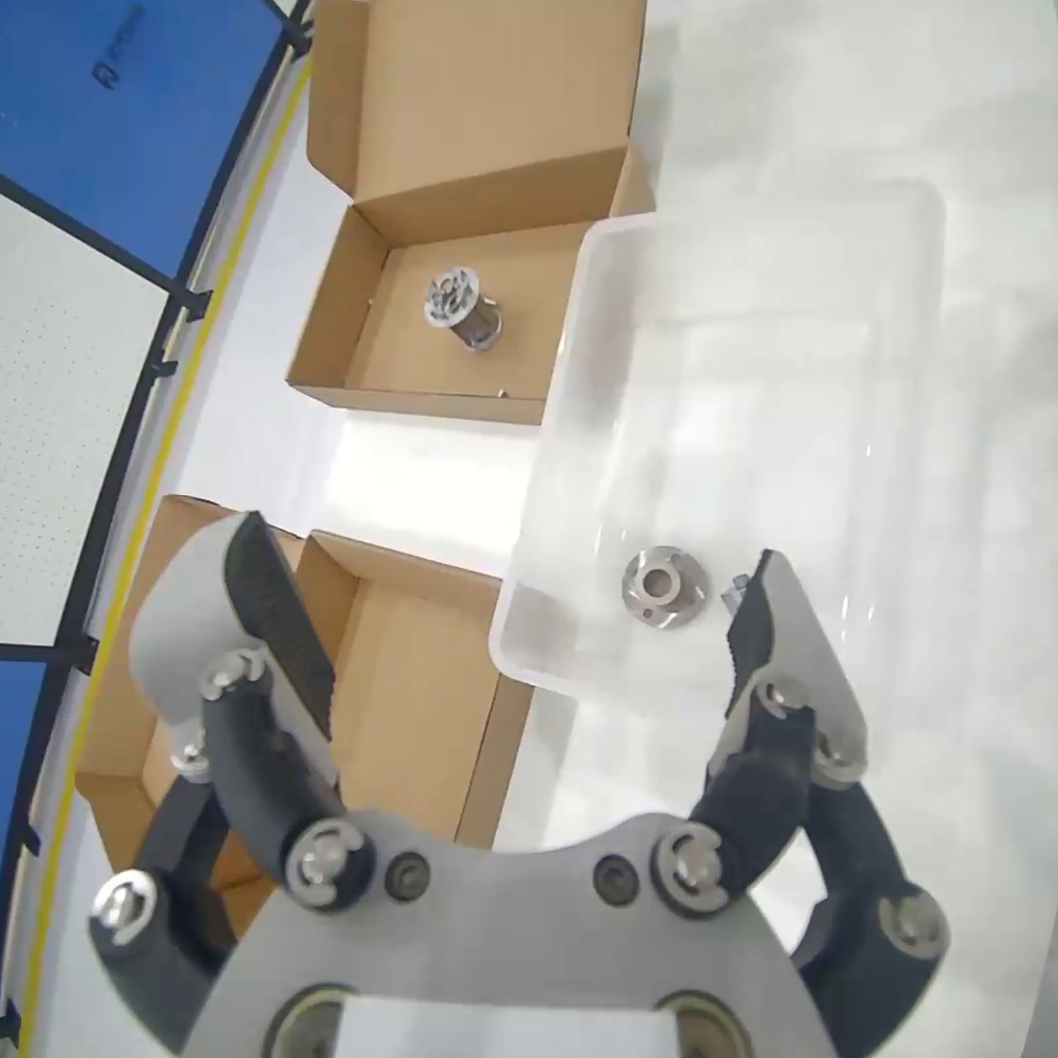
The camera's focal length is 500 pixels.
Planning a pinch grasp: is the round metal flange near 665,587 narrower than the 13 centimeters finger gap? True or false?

true

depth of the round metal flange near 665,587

That's 32.9 centimeters.

